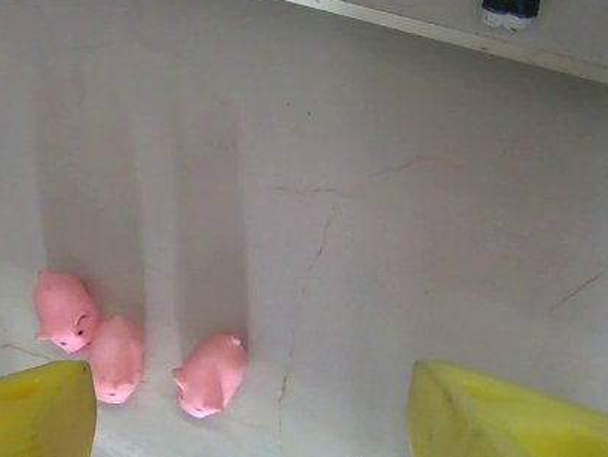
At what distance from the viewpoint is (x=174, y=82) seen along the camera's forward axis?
0.350 m

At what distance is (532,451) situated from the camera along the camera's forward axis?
0.077 meters

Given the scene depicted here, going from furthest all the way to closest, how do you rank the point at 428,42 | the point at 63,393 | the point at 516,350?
the point at 428,42 > the point at 516,350 > the point at 63,393

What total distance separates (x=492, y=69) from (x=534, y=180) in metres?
0.066

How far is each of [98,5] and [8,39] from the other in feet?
0.220

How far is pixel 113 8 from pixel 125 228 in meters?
0.145

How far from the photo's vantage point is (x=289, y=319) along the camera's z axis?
1.079 feet

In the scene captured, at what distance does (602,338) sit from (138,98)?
0.288 m

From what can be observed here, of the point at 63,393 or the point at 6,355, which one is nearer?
the point at 63,393

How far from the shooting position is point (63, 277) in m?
0.325

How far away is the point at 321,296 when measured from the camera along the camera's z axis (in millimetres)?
329

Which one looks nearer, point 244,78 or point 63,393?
point 63,393

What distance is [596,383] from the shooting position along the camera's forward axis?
0.313m

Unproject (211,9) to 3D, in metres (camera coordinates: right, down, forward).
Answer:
(-0.058, -0.137, 0.353)

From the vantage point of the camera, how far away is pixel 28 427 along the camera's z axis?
2.69 inches

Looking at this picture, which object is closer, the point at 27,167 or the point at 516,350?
the point at 516,350

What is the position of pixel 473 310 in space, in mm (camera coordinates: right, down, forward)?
(88, 42, 321)

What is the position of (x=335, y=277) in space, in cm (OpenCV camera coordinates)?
(1.6, 2.6, 32.9)

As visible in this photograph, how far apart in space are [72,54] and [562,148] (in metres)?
0.298

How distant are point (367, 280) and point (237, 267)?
7.3 cm

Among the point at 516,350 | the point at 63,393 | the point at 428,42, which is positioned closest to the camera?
the point at 63,393

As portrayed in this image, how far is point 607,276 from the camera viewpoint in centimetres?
31.7

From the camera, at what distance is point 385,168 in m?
0.333
